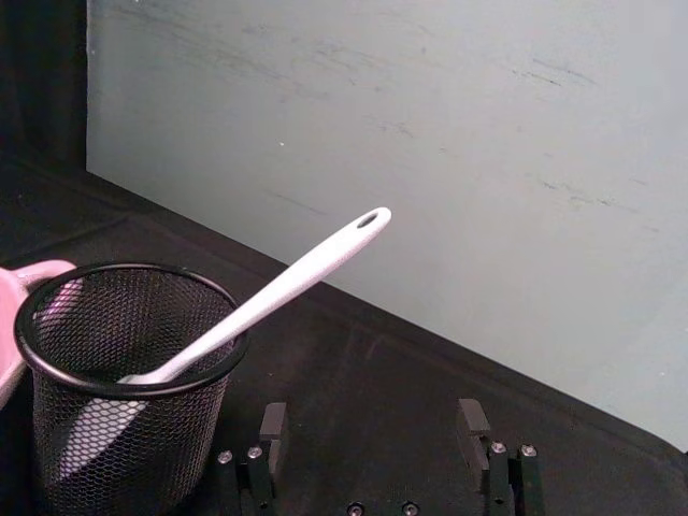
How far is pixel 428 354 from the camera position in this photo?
1.311ft

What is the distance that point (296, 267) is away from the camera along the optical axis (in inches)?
7.54

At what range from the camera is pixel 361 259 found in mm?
765

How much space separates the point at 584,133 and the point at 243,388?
565 millimetres

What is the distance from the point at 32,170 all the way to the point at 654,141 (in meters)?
0.77

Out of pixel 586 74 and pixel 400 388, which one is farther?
pixel 586 74

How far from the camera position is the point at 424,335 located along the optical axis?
420 millimetres

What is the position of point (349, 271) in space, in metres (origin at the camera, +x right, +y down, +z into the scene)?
(0.012, 0.024, 0.782)

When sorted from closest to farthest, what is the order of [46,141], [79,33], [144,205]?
[144,205]
[79,33]
[46,141]

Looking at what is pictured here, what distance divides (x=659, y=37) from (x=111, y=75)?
0.87 m

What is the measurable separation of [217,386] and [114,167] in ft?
2.68

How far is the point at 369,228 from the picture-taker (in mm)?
184

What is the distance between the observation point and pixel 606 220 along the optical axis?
2.040 feet

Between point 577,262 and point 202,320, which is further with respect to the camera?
point 577,262

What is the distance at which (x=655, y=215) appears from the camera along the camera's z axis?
601mm

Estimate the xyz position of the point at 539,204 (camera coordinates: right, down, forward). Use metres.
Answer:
(0.298, -0.082, 0.641)

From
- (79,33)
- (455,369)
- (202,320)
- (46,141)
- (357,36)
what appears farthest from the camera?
(46,141)

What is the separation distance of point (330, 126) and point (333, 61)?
0.10m

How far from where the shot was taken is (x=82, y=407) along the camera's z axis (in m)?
0.17

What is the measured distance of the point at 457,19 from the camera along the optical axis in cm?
58.5

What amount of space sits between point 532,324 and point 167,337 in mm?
635

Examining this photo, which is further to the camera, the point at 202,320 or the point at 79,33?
the point at 79,33

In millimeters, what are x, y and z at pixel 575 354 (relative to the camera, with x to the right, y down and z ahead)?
(393, 162, 712)
